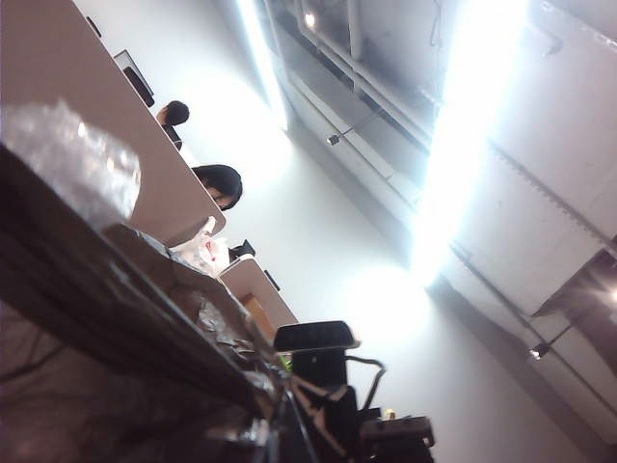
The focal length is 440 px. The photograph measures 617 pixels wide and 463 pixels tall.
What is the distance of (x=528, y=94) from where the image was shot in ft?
7.745

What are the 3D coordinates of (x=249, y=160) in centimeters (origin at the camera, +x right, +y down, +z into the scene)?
(-96.8, -103.4, 625.7)

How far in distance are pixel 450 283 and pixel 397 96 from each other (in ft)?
7.341

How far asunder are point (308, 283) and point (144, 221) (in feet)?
14.701

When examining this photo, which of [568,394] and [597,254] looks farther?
[568,394]

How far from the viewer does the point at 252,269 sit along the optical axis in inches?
53.24

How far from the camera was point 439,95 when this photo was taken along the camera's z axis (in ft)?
10.335

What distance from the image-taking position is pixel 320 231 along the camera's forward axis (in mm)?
5670

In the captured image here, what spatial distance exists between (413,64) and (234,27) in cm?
280.6

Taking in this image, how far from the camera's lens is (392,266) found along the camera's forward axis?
540.9cm

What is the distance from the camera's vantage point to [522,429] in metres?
4.564

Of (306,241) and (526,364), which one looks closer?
(526,364)

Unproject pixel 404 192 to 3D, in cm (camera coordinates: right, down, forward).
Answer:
(96.4, -44.4, 480.8)

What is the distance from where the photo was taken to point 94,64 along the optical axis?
0.634 m

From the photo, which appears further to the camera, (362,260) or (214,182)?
(362,260)

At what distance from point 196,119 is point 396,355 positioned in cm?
384.3

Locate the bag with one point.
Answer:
(107, 329)

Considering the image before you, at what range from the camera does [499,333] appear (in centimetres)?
501.9
